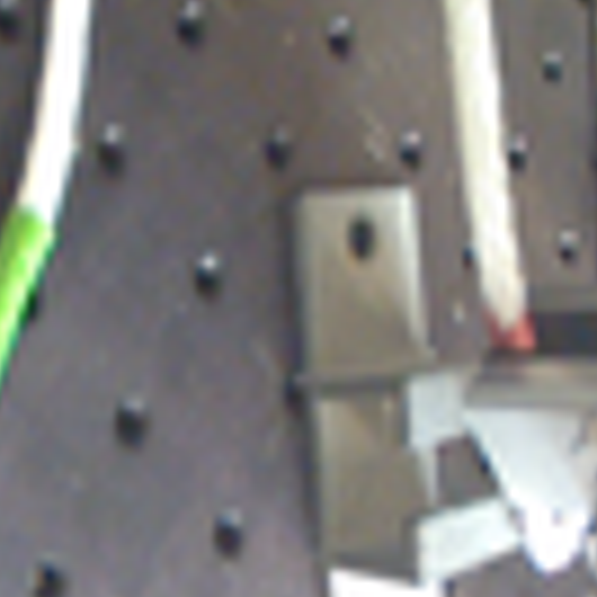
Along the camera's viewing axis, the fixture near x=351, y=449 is 7.3 inches out.
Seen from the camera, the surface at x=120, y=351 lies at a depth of 6.4 inches.
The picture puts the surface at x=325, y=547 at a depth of 7.2 inches.
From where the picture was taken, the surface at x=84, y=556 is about 6.1 inches away.
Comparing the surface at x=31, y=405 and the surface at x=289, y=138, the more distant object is the surface at x=289, y=138.
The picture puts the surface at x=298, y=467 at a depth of 7.3 inches.
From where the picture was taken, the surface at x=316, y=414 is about 7.2 inches away.
